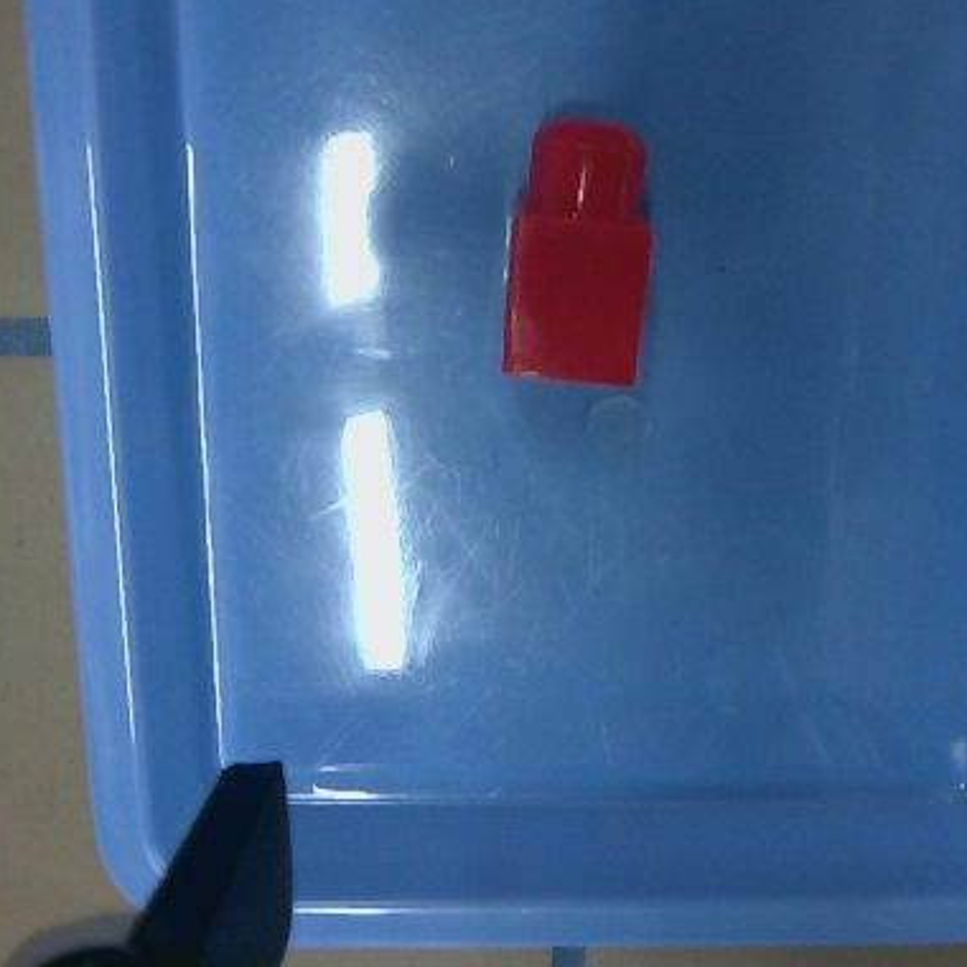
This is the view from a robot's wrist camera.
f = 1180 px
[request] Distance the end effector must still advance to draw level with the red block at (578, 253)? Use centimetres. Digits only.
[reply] 11
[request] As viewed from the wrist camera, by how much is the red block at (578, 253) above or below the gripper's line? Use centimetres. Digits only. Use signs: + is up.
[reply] +7
